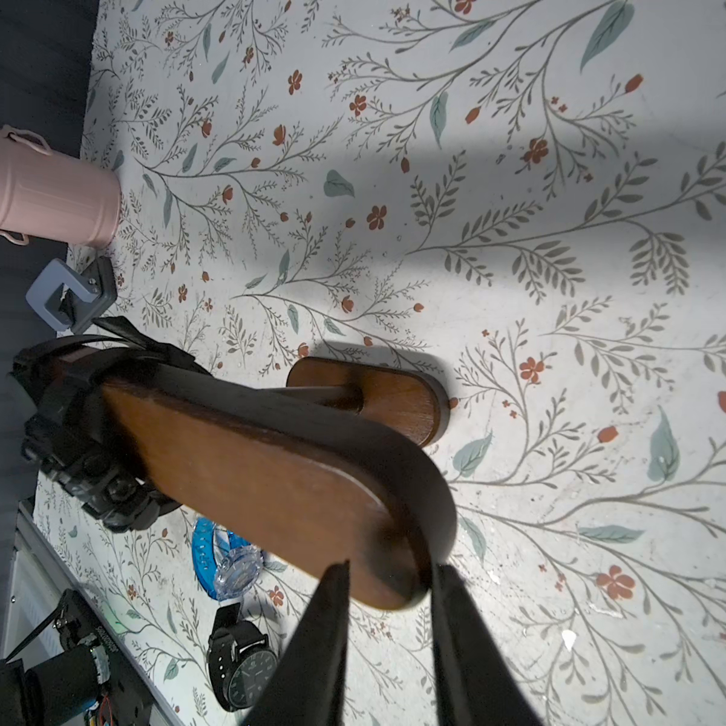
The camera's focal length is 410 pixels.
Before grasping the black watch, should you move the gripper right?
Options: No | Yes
No

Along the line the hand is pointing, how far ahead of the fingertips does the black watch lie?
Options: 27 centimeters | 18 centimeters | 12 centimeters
12 centimeters

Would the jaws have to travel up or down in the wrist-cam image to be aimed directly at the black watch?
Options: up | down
down

